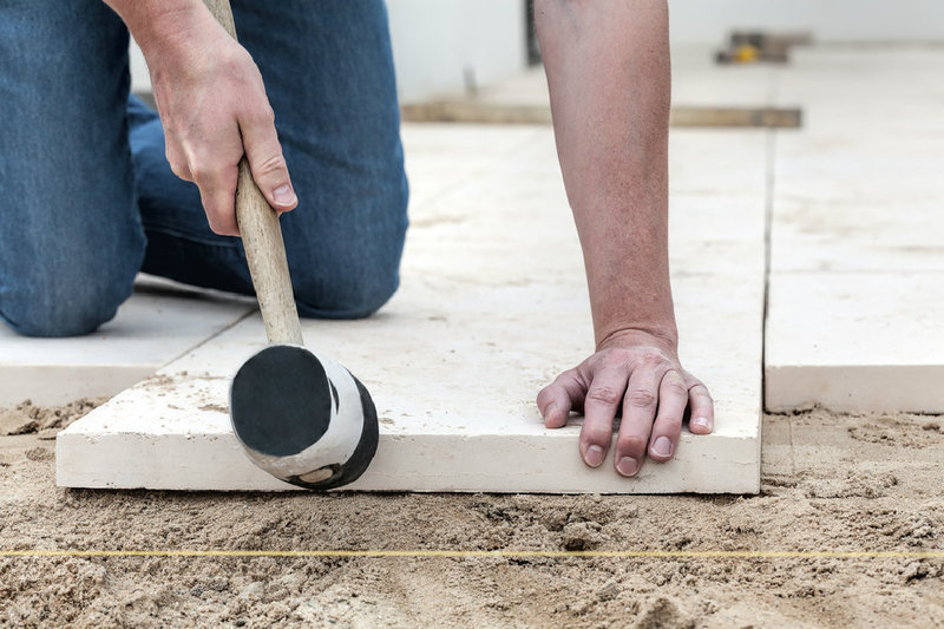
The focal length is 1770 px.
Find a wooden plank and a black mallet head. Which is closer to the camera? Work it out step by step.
Wooden plank: at (545, 115), depth ≈ 404.6 cm
Black mallet head: at (303, 418), depth ≈ 126.4 cm
Depths: 126.4 < 404.6
Closer to the camera: black mallet head
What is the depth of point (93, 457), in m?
1.405
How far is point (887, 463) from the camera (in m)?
1.420
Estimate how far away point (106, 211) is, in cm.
176.8
